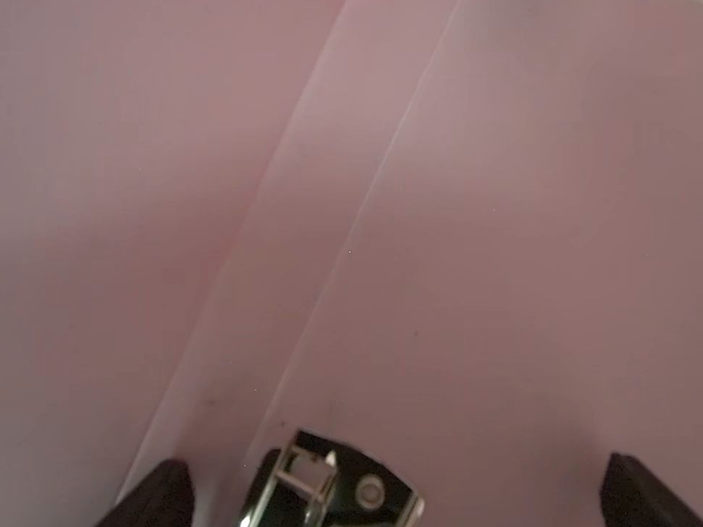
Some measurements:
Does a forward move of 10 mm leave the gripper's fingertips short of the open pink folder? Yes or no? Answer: yes
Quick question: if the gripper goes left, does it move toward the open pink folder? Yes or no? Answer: no
